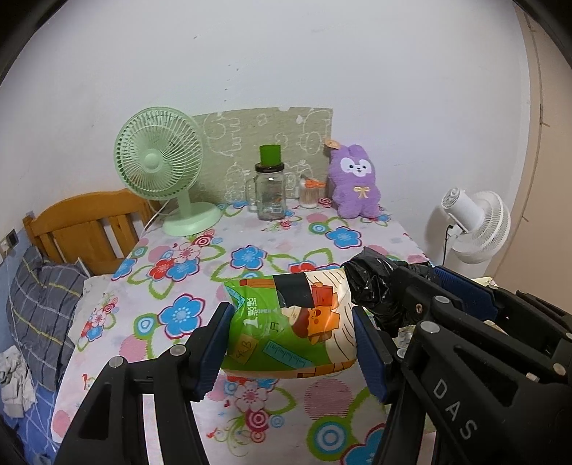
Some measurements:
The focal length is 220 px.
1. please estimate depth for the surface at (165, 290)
36.2 centimeters
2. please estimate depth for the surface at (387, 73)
50.0 centimeters
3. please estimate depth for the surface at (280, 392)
21.4 centimeters
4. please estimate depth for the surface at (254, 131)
58.7 centimeters
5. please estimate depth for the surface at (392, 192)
70.8 centimeters
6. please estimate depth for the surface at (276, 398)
20.7 centimeters
